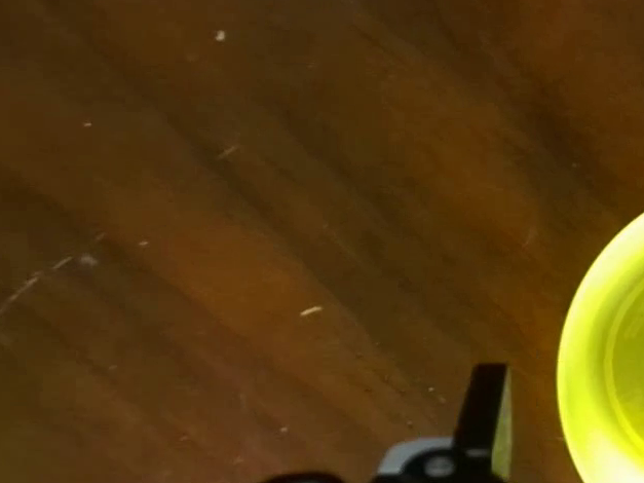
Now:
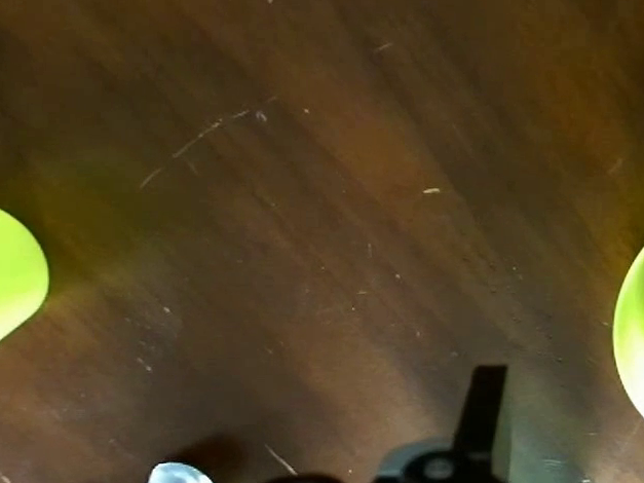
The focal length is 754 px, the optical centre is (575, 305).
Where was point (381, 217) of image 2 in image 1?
[251, 357]
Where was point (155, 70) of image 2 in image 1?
out of view
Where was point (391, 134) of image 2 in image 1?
[251, 251]
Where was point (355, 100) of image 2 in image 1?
[203, 219]
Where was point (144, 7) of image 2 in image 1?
out of view
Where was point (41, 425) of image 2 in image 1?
out of view
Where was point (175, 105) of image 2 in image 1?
out of view
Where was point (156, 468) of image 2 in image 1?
out of view
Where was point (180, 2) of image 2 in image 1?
out of view
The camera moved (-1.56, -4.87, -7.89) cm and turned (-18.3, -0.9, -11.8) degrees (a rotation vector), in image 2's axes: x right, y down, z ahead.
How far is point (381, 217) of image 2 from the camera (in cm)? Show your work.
Match in image 1: (251, 357)
Lens distortion: small
Without the rotation = (251, 357) rotated by (18.3, 0.9, 11.8) degrees = (273, 44)
Disparity in y = 44 − 217 = -173 px
Pixels from centre = 44 − 305 = -261 px
Depth = (focal length × move down − pixels from centre × move ahead) ÷ disparity = (754 × (-4.87) − (-261) × (-7.89)) ÷ (-173) = (-3671.98 − 2059.29) ÷ (-173) = -5731.27 ÷ (-173) = 33.1 cm
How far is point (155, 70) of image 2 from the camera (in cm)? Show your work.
Match in image 1: out of view, so can't triangulate
Depth by eye ≈ 31.0 cm
